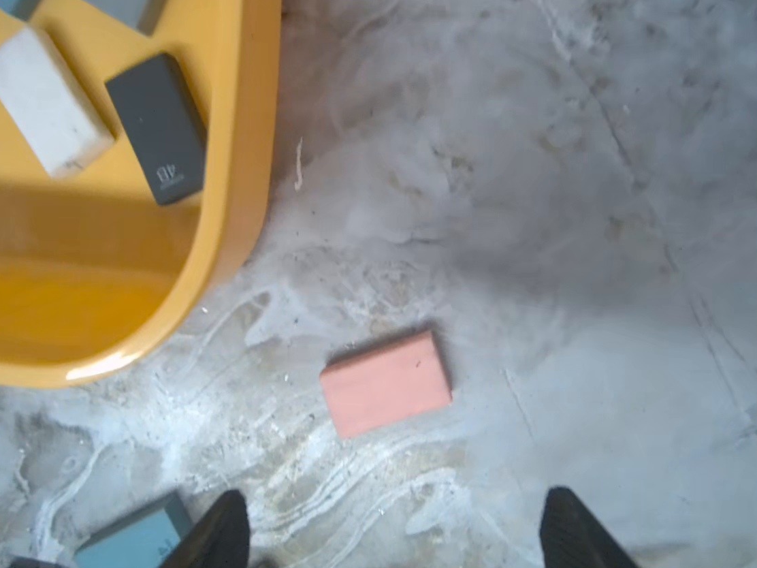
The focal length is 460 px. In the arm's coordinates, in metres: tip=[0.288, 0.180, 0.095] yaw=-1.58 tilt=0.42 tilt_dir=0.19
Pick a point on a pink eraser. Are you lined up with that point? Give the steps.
Pink eraser: pixel (384, 382)
Where the gripper would land: (418, 393)
Offset right in the image ≈ -0.012 m
Offset up in the image ≈ 0.004 m
Image right, in the arm's axes = (cos(yaw), sin(yaw)) = (cos(-1.58), sin(-1.58)) = (-0.009, -1.000)
Image up, in the arm's axes = (-sin(yaw), cos(yaw)) = (1.000, -0.009)
Move = offset right × image right + offset up × image up = -0.012 × (-0.009, -1.000) + 0.004 × (1.000, -0.009) = (0.004, 0.012) m
Goal = tip + move = (0.288, 0.180) + (0.004, 0.012) = (0.292, 0.192) m
Distance to move = √(0.004² + 0.012²) = 0.013 m
Lined up (within 0.02 m)? 0.013 < 0.02, so yes
